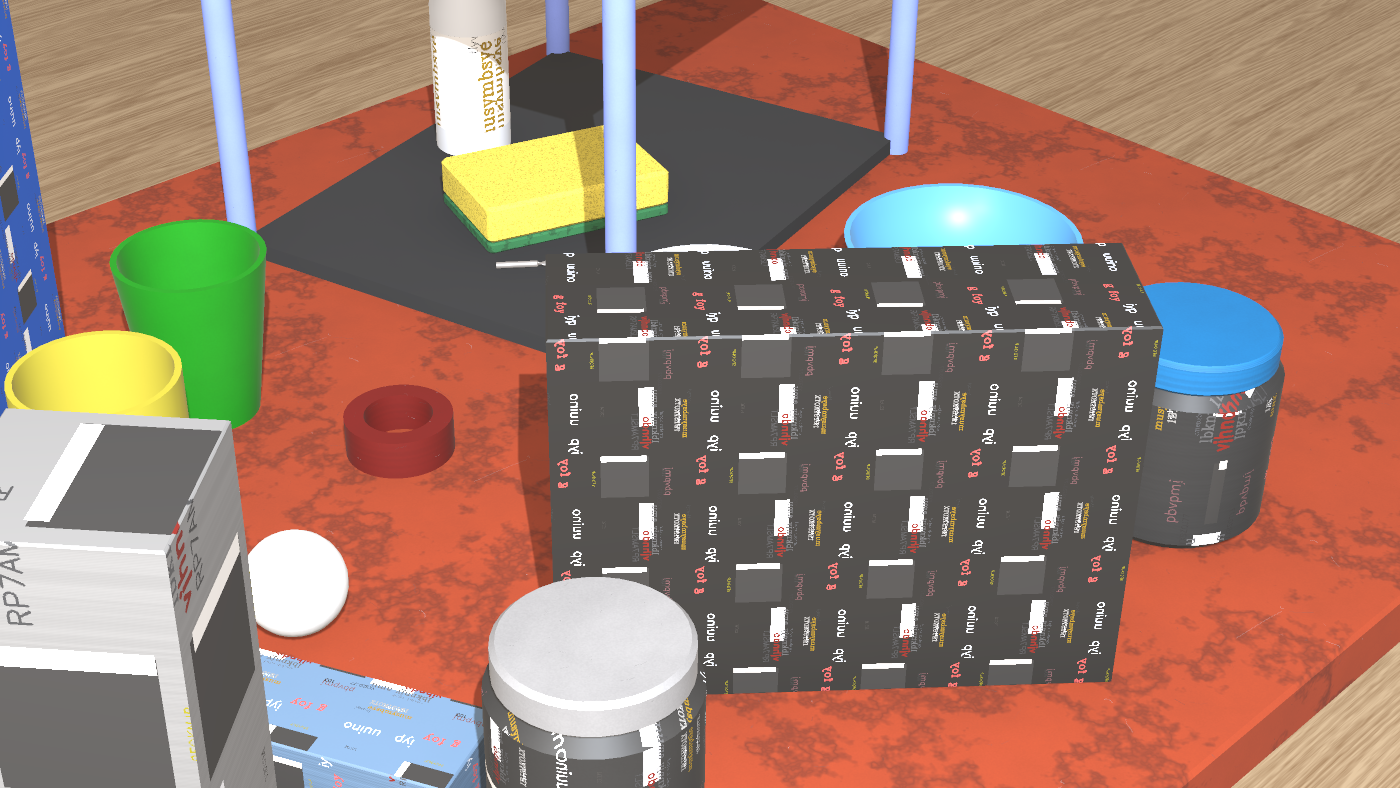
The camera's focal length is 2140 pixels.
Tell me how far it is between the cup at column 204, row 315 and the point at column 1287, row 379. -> 20.6 inches.
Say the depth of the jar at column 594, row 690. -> 27.1 inches.
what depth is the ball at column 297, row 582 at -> 33.7 inches.
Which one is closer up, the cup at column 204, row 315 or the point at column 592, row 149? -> The cup at column 204, row 315.
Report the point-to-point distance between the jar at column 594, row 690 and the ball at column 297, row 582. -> 8.3 inches.
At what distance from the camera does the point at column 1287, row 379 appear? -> 41.8 inches.
